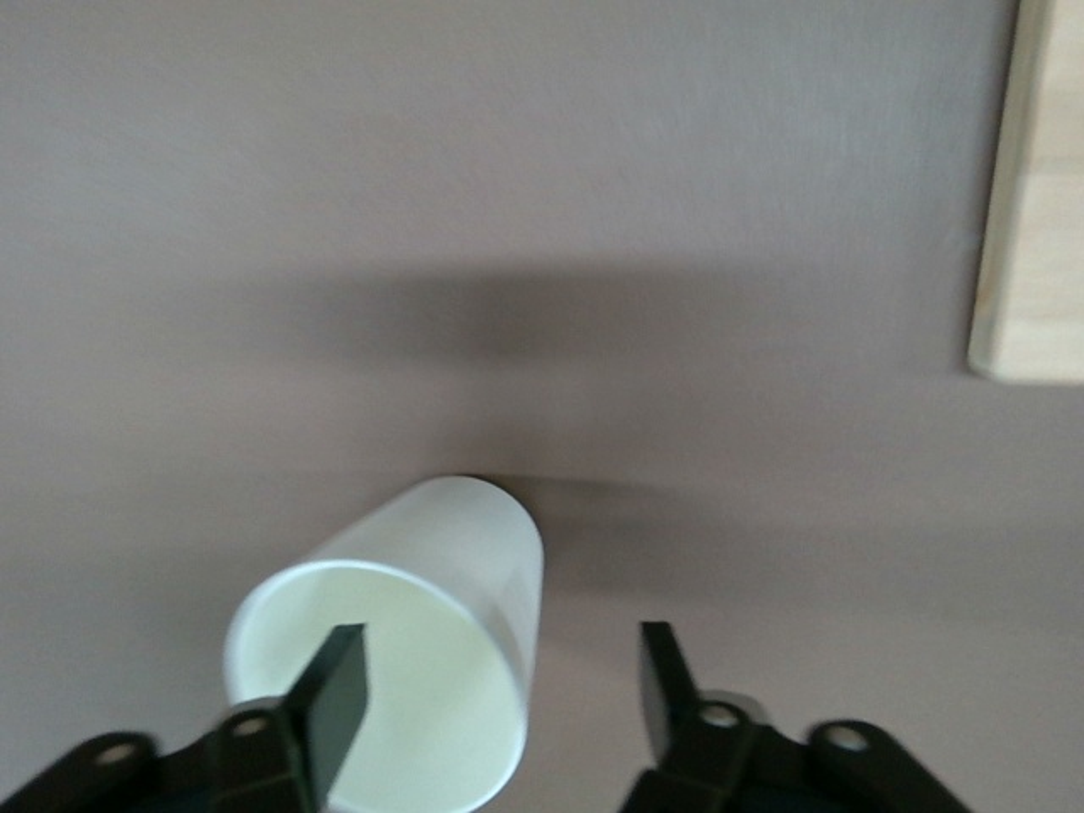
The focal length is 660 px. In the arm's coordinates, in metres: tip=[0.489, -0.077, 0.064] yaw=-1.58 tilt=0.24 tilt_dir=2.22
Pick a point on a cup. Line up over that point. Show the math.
Cup: pixel (437, 571)
Spot straight below the gripper: (507, 637)
Offset right in the image ≈ -0.014 m
Offset up in the image ≈ 0.023 m
Image right, in the arm's axes = (cos(yaw), sin(yaw)) = (cos(-1.58), sin(-1.58)) = (-0.009, -1.000)
Image up, in the arm's axes = (-sin(yaw), cos(yaw)) = (1.000, -0.009)
Move = offset right × image right + offset up × image up = -0.014 × (-0.009, -1.000) + 0.023 × (1.000, -0.009) = (0.023, 0.014) m
Goal = tip + move = (0.489, -0.077) + (0.023, 0.014) = (0.512, -0.063) m
Length of the move = √(0.023² + 0.014²) = 0.027 m
Lined up to begin with (within 0.02 m)? 0.027 ≥ 0.02, so no
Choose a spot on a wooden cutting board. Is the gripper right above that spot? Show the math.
Wooden cutting board: pixel (1028, 304)
Spot straight below the gripper: (507, 637)
Offset right in the image ≈ 0.134 m
Offset up in the image ≈ 0.080 m
Image right, in the arm's axes = (cos(yaw), sin(yaw)) = (cos(-1.58), sin(-1.58)) = (-0.009, -1.000)
Image up, in the arm's axes = (-sin(yaw), cos(yaw)) = (1.000, -0.009)
Move = offset right × image right + offset up × image up = 0.134 × (-0.009, -1.000) + 0.080 × (1.000, -0.009) = (0.079, -0.135) m
Goal = tip + move = (0.489, -0.077) + (0.079, -0.135) = (0.568, -0.212) m
Length of the move = √(0.079² + (-0.135)²) = 0.156 m
Lined up (within 0.02 m)? 0.156 ≥ 0.02, so no
